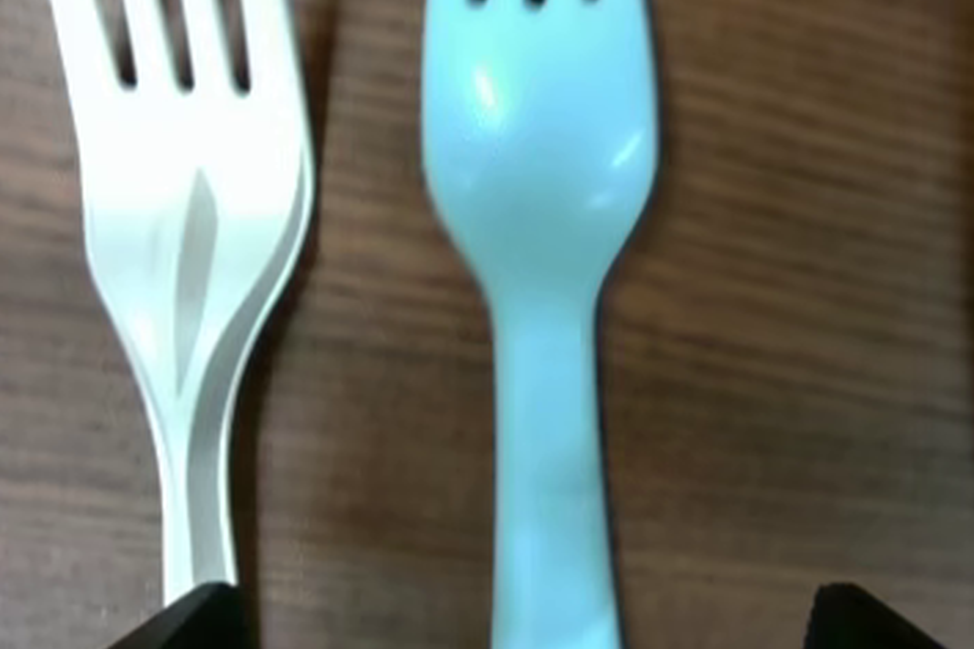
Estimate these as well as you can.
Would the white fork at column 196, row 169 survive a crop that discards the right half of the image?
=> Yes.
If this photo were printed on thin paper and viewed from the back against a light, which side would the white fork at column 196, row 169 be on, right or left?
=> Right.
